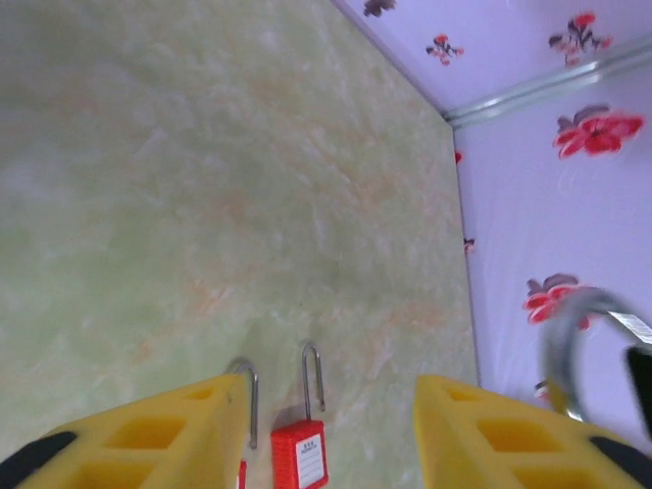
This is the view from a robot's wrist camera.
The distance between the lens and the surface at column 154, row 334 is 9.2 inches.
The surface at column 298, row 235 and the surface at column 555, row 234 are 19.5 inches apart.
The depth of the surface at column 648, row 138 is 23.3 inches.
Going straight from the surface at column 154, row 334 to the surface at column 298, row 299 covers 5.1 inches.
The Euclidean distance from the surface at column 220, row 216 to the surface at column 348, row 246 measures 6.2 inches.
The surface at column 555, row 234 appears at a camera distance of 25.5 inches.
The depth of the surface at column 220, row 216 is 11.3 inches.
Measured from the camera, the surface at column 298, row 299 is 13.3 inches away.
